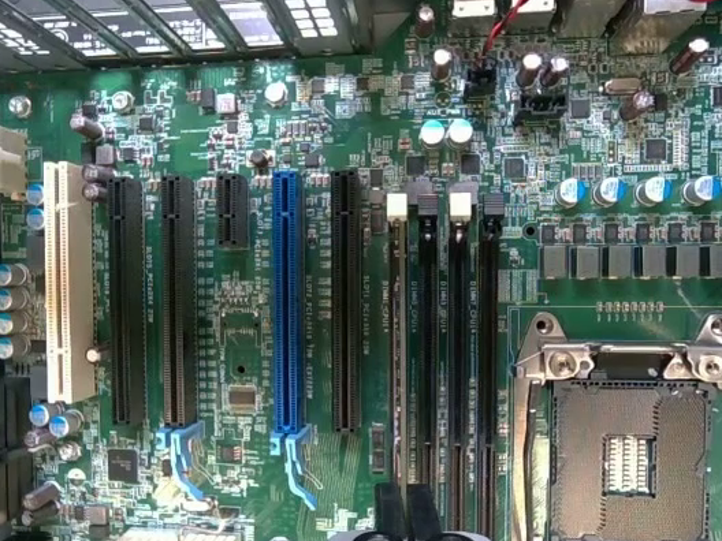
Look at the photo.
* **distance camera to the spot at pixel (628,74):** 18.2 cm.
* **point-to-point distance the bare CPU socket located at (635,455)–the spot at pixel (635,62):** 13.3 cm.
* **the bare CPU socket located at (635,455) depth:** 17.8 cm.
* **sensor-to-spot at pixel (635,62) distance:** 18.2 cm.
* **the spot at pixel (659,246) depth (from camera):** 17.5 cm.
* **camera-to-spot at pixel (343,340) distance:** 18.7 cm.
